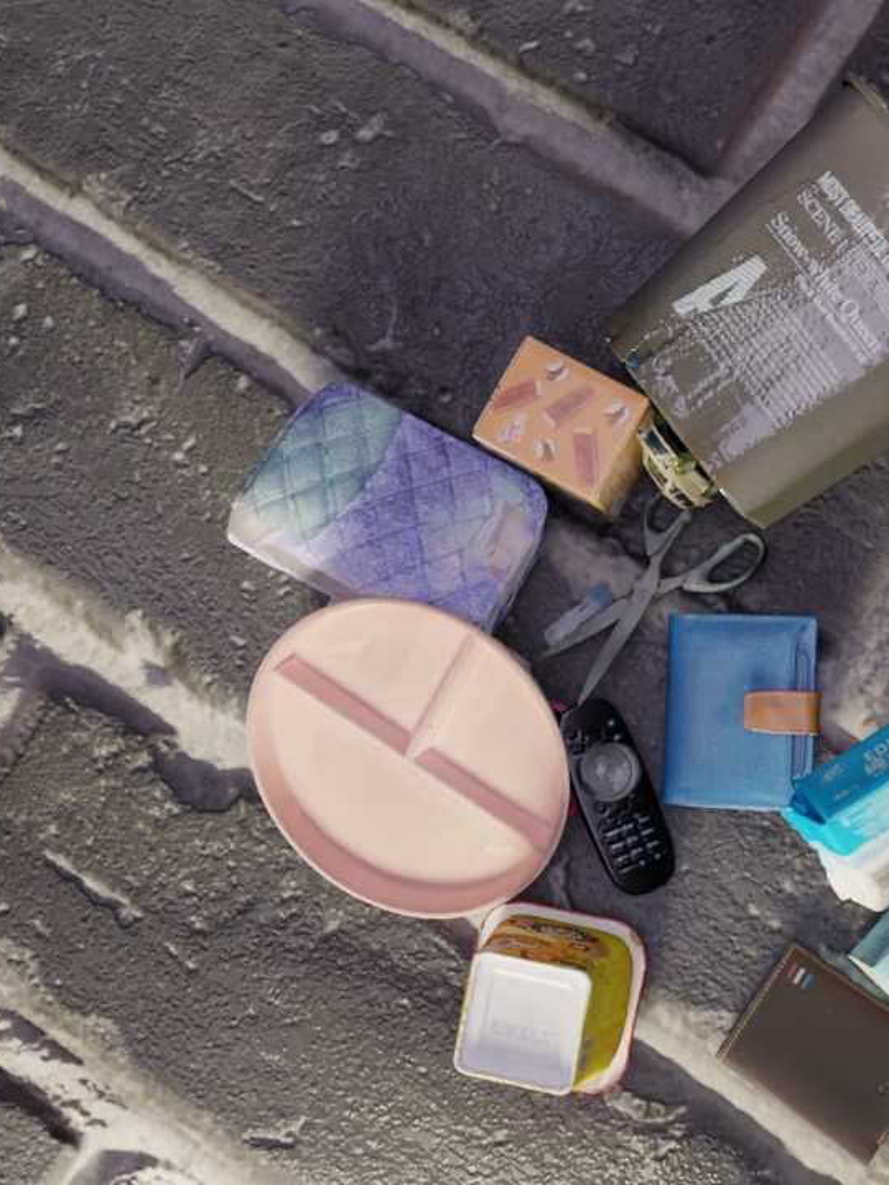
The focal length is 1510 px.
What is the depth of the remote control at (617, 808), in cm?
101.9
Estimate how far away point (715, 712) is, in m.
0.99
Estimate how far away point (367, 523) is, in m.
0.99
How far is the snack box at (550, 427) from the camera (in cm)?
101.8
